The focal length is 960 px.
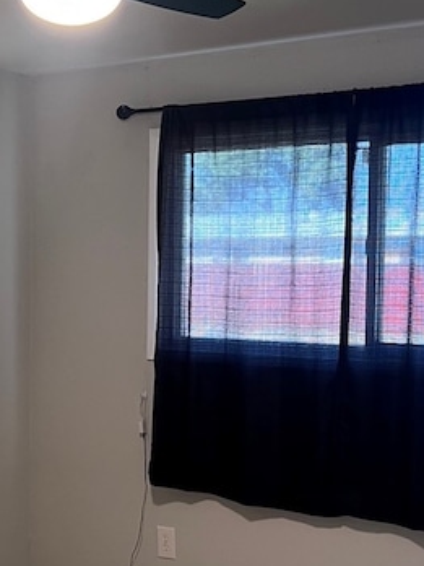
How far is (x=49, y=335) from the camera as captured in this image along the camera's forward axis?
4243mm

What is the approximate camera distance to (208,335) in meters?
3.77

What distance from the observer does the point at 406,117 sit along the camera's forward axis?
11.1 feet

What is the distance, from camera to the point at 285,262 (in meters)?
3.60

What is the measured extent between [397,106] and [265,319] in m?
0.89

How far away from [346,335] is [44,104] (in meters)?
1.75

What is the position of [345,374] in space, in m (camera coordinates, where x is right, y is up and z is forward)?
(0.47, -0.33, 3.47)

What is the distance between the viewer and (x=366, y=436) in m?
3.45

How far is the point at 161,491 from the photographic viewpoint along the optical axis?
3.96 m

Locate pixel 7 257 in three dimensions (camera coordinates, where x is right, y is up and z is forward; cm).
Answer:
(-90, 11, 414)

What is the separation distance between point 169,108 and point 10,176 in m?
0.81

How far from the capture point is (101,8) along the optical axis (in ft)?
7.05

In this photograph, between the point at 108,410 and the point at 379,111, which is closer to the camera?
the point at 379,111

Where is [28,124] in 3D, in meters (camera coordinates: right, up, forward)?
(-0.82, 0.71, 4.24)

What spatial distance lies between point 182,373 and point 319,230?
2.59ft

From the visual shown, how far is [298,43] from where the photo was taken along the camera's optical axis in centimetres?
368

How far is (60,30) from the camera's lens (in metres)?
3.40

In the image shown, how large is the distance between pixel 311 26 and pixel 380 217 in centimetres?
72

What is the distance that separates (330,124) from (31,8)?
1.58 metres
